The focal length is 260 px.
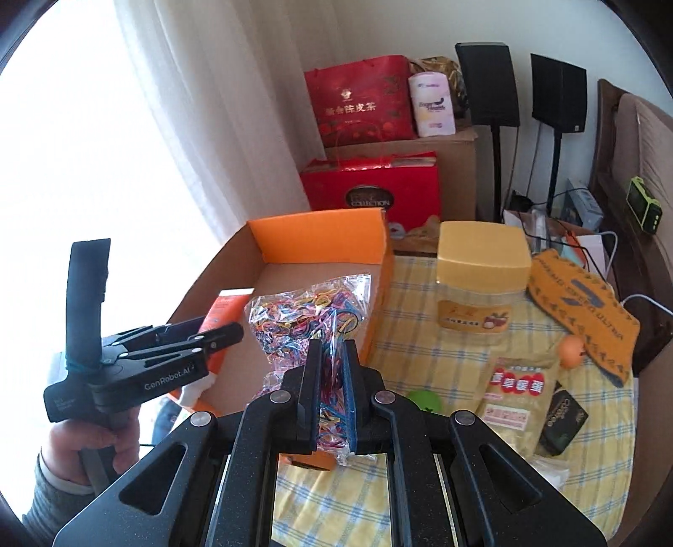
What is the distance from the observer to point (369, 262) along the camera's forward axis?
0.385 meters

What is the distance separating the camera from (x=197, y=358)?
146 millimetres

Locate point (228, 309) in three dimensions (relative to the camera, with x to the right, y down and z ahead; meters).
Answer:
(-0.091, 0.026, 0.223)

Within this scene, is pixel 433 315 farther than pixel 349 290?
Yes

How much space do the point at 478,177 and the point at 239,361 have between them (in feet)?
2.970

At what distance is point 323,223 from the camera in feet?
1.205

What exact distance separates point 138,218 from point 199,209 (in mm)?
106

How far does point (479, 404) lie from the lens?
0.206 meters

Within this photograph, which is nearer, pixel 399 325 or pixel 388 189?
pixel 399 325

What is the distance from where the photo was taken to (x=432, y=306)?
309mm

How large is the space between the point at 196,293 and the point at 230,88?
1.135ft

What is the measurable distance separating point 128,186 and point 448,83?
657 millimetres

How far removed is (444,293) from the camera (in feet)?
0.730

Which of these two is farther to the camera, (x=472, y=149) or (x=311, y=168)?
(x=311, y=168)

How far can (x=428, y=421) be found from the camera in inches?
2.73

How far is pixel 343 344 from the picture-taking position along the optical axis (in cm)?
11.3

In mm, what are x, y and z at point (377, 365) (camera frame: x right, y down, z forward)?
(54, 95, 279)

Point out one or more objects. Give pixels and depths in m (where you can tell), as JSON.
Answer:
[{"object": "checked worktop", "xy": [420, 294], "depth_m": 0.327}, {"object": "rubber-band bag", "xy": [307, 311]}]
